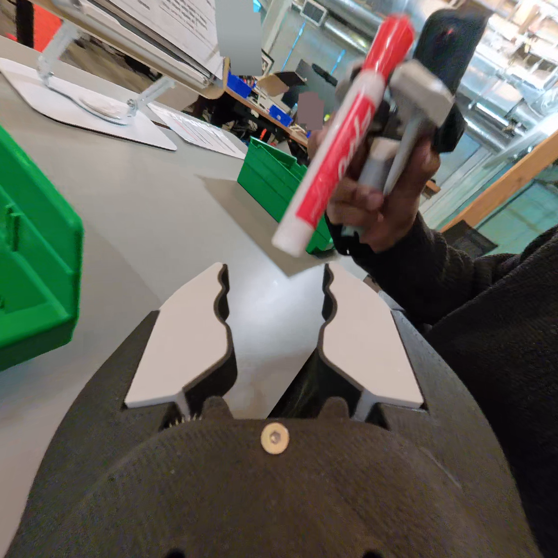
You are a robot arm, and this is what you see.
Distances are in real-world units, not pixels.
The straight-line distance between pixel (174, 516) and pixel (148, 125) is 65 cm.
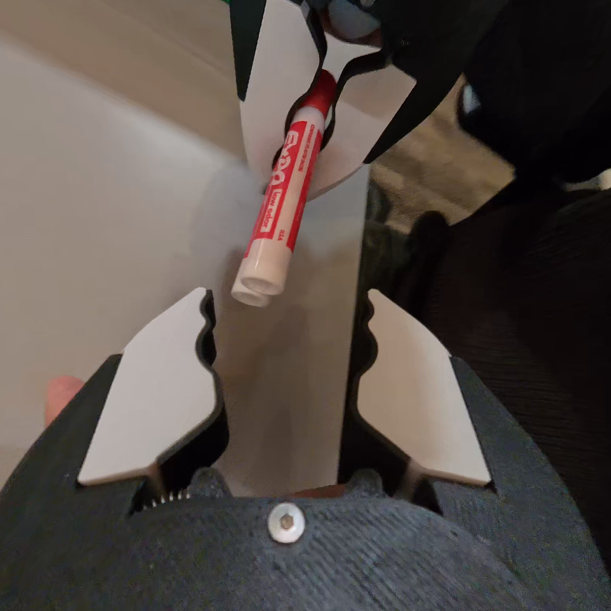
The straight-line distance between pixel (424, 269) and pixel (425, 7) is 23 cm.
